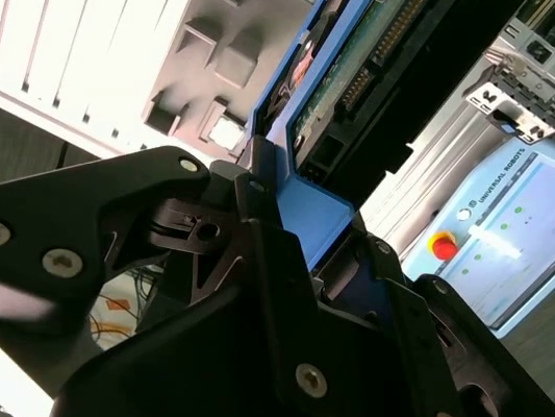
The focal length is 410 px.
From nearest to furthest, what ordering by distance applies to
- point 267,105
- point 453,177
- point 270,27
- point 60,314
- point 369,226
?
point 60,314 → point 267,105 → point 270,27 → point 453,177 → point 369,226

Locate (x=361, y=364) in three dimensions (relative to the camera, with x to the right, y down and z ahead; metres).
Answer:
(0.017, 0.031, 0.083)

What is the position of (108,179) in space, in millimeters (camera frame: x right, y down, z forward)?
(-37, -6, 89)

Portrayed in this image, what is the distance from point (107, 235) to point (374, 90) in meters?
0.084

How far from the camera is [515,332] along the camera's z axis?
1.841 meters

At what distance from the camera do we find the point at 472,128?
51.9 cm

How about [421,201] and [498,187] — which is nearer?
[498,187]

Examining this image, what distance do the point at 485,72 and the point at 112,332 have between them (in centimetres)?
169.0

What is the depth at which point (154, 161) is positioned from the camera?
0.102m

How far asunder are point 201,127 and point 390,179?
0.844 feet

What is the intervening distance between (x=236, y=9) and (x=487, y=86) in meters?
0.267

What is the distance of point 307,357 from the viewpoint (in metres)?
0.070

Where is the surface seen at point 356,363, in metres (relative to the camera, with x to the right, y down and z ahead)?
(0.016, 0.031, 0.083)

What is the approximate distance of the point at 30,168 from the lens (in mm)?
1470

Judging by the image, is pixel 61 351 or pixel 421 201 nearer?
pixel 61 351

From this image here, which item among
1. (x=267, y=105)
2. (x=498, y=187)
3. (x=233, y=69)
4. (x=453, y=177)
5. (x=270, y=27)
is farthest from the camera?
(x=453, y=177)

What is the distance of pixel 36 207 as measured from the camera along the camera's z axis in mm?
74

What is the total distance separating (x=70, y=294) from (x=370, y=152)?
3.74 inches

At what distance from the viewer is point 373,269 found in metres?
0.116

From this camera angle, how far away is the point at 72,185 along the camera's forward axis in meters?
0.082

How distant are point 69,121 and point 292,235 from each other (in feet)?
1.696

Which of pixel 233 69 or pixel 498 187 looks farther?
pixel 498 187

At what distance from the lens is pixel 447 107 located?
506 millimetres
